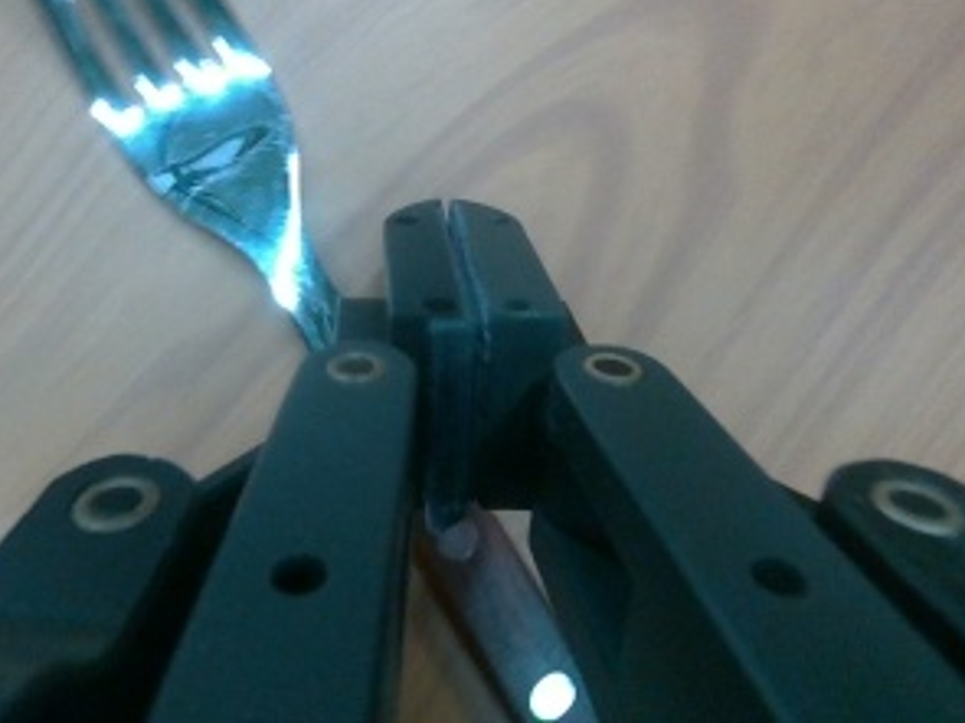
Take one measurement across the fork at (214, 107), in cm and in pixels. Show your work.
Real size ≈ 2.4 cm
Edges: (131, 164), (269, 70)
Apparent size = √((269 − 131)² + (164 − 70)²) = 167 px
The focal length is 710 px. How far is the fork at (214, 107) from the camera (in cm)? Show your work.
Distance from the camera = focal length × real size ÷ apparent size = 710 × 2.4 ÷ 167 = 10.2 cm
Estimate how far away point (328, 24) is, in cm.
10.6
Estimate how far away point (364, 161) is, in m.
0.107
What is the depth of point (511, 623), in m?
0.101
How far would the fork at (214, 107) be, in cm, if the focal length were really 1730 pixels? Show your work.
Distance from the camera = focal length × real size ÷ apparent size = 1730 × 2.4 ÷ 167 = 24.9 cm
